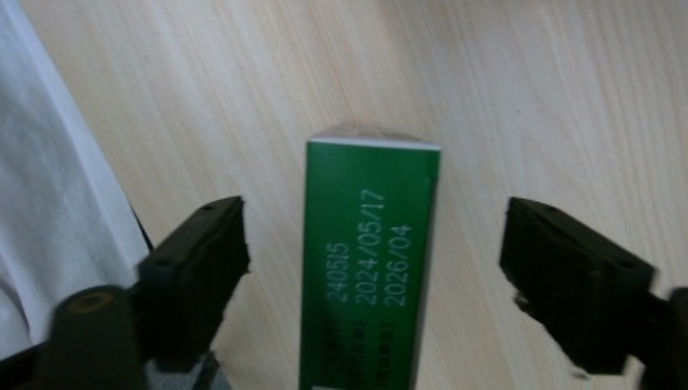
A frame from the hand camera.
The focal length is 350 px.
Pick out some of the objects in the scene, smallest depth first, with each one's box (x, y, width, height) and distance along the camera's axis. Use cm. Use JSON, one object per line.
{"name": "green box", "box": [299, 125, 141, 265], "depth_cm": 9.1}
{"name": "white cloth", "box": [0, 0, 148, 359], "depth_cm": 24.7}

